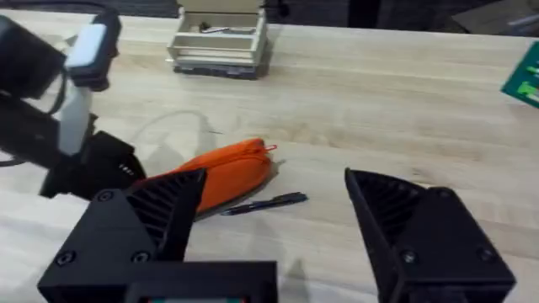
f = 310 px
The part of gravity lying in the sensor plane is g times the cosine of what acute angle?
60°.
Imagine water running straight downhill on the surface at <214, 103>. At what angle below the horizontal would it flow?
0°.
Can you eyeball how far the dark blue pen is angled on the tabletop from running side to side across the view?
11°.
